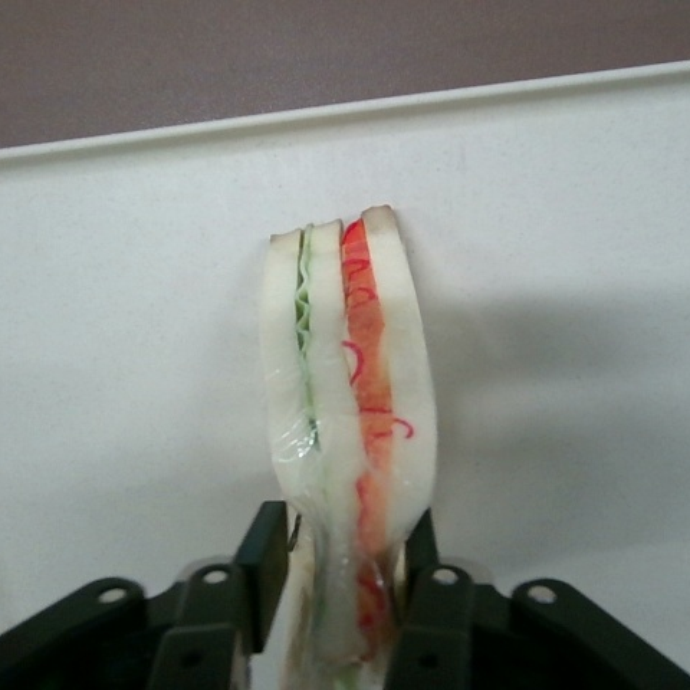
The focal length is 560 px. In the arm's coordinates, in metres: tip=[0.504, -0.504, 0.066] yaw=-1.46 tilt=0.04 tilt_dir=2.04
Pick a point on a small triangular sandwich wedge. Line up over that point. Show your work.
Small triangular sandwich wedge: pixel (350, 417)
Spot straight below the gripper: (347, 531)
Offset right in the image ~ 0.002 m
Offset up in the image ~ 0.037 m
Image right, in the arm's axes = (cos(yaw), sin(yaw)) = (cos(-1.46), sin(-1.46)) = (0.111, -0.994)
Image up, in the arm's axes = (-sin(yaw), cos(yaw)) = (0.994, 0.111)
Move = offset right * image right + offset up * image up = 0.002 * (0.111, -0.994) + 0.037 * (0.994, 0.111) = (0.037, 0.002) m
Goal = tip + move = (0.504, -0.504) + (0.037, 0.002) = (0.541, -0.502) m
Distance to move = sqrt(0.037**2 + 0.002**2) = 0.037 m
Lined up to begin with (within 0.02 m)? 0.037 >= 0.02, so no
